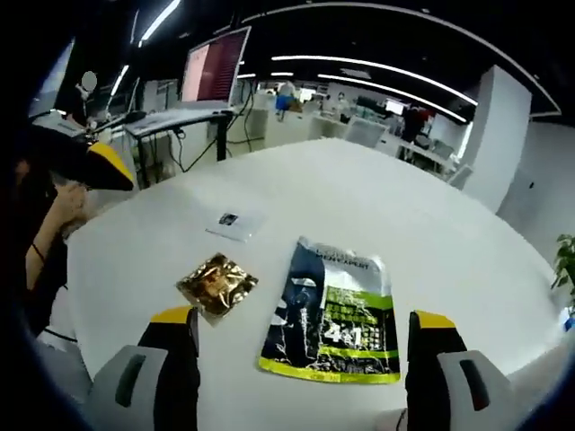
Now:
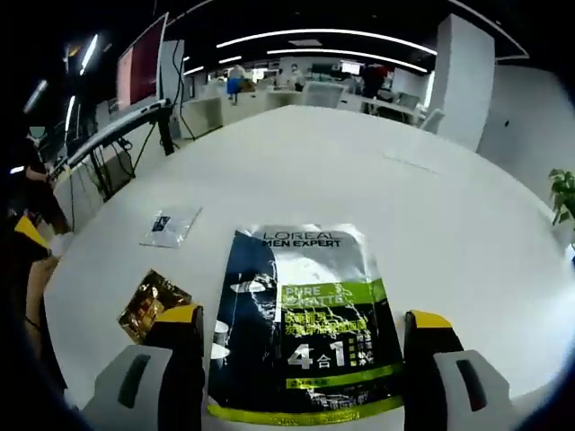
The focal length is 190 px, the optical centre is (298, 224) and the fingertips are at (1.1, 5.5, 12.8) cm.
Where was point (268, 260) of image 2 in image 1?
[319, 267]
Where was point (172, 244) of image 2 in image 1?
[240, 238]
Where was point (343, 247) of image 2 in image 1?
[370, 270]
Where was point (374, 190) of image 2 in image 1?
[398, 234]
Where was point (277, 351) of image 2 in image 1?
[318, 327]
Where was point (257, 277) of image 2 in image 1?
[311, 276]
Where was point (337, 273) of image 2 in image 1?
[363, 285]
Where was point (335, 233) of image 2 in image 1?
[366, 259]
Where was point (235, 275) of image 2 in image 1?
[295, 272]
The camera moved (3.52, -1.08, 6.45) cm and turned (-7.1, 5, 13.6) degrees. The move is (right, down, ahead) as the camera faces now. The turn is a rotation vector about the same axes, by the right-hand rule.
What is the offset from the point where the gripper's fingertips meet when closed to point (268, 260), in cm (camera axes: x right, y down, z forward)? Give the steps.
In image 1: (319, 267)
Lens distortion: small
With the camera's turn undone = (319, 267) rotated by (7.1, -5, -13.6) degrees = (309, 239)
Disparity in x = 309 - 268 = 41 px
Pixels from centre = 309 - 298 = 11 px
Depth = (focal length · move right - pixels from centre · move ahead) / disparity = (190 · 3.52 - 11 · 6.45) / 41 = (668.8 - 70.95) / 41 = 597.85 / 41 = 14.6 cm
Right of the camera = (x - centre x) · depth / focal length = (268 - 298) · 14.6 / 190 = -2.3 cm
Down from the camera = (y - centre y) · depth / focal length = (260 - 224) · 14.6 / 190 = 2.8 cm
From the fingertips = (right, down, depth) - fingertips = (-2.3, 2.8, 14.6) - (1.1, 5.5, 12.8) = (-3.4, -2.7, 1.8) cm
Is that point where the fingertips would close? no
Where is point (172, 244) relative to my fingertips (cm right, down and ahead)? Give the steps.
In image 1: (240, 238)
Lens distortion: too large to triangulate
Estimated depth ≈ 15.7 cm
Right of the camera ≈ -12.4 cm
Down from the camera ≈ 2.0 cm
From the fingertips = (right, down, depth) - fingertips = (-12.4, 2.0, 15.7) - (1.1, 5.5, 12.8) = (-13.5, -3.5, 2.9) cm
Is that point where the fingertips would close? no
